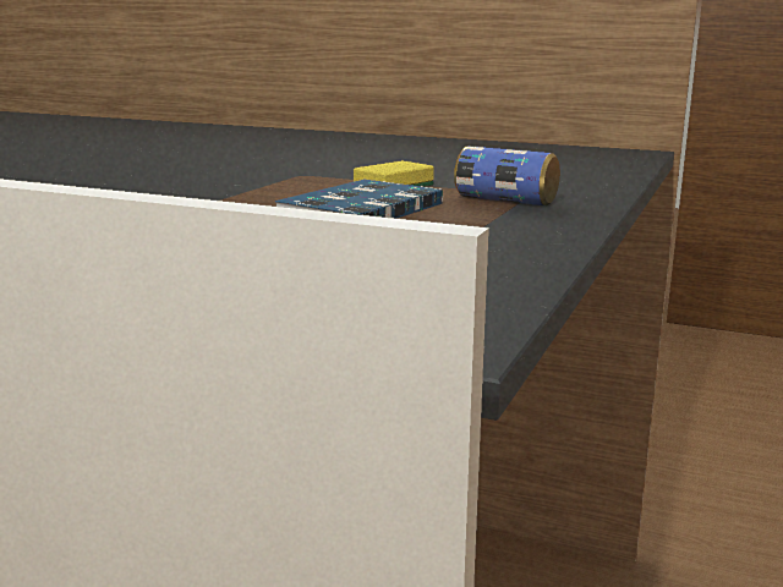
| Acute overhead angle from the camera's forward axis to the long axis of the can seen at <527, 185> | 60 deg |
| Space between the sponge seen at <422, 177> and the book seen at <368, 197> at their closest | 0.8 cm |
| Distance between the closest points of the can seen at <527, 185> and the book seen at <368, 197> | 2.9 cm |
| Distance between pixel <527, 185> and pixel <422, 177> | 18.8 cm |
